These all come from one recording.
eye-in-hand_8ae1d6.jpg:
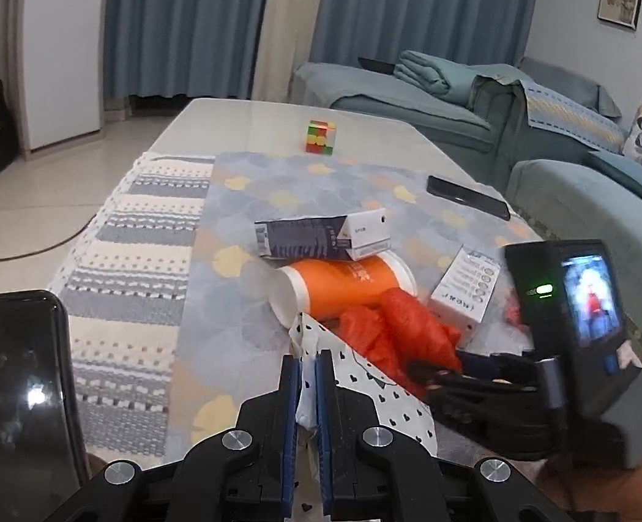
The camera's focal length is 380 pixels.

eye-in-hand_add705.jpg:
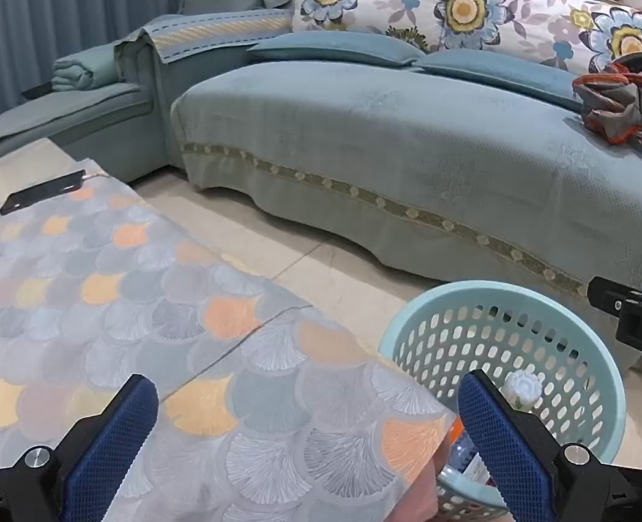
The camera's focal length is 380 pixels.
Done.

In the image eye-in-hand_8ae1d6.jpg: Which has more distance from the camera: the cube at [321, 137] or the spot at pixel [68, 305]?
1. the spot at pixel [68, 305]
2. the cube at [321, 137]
2.
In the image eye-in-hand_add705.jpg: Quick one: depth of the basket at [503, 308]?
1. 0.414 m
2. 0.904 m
1.
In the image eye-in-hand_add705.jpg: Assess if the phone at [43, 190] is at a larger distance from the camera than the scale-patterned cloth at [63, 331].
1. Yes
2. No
1.
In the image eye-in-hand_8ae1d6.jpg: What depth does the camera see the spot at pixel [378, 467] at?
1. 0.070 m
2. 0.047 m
1.
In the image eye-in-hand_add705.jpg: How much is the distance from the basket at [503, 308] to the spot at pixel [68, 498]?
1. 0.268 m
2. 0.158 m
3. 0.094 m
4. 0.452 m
4.
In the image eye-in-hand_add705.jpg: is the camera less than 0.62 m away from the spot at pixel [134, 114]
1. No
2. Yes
1.
